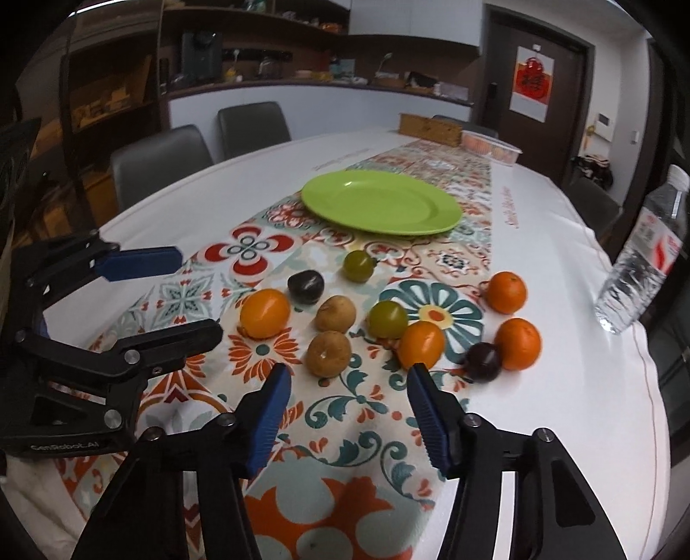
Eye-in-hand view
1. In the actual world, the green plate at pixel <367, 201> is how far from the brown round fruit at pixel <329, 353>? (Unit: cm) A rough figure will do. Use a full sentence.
The real-world distance between the green plate at pixel <367, 201> and the brown round fruit at pixel <329, 353> is approximately 26 cm.
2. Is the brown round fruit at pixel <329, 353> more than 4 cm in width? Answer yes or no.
no
